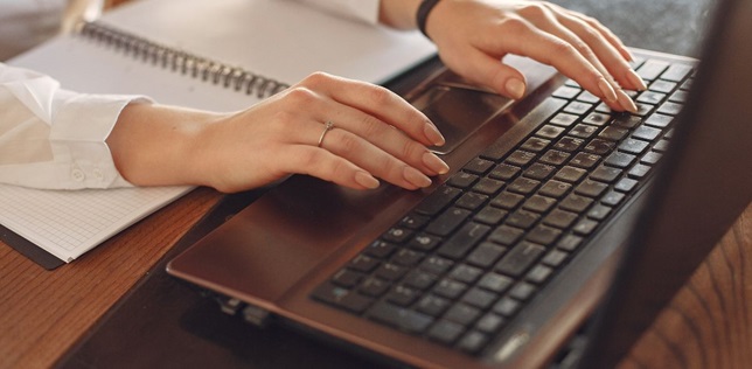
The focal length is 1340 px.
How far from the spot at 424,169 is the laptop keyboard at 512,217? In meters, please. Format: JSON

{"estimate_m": 0.093}

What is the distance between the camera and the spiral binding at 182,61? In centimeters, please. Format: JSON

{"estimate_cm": 117.9}

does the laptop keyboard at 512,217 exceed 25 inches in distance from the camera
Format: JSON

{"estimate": true}

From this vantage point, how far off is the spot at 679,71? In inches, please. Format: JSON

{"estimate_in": 41.1}

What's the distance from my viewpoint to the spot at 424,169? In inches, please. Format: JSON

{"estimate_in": 36.4}

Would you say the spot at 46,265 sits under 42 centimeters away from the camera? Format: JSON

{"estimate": false}

